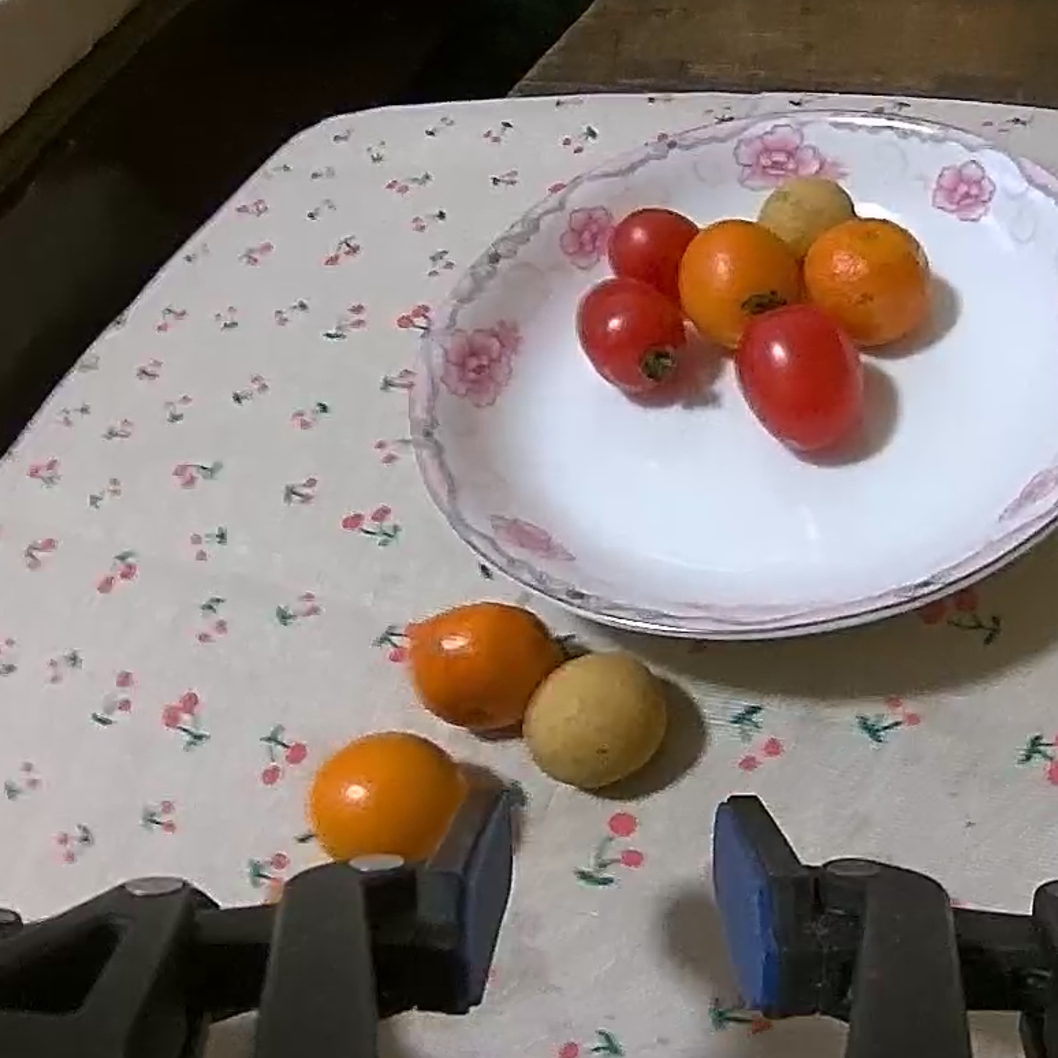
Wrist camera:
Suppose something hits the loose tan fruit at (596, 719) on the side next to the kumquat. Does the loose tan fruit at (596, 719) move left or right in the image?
right
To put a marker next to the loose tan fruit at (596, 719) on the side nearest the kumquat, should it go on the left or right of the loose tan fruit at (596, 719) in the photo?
left
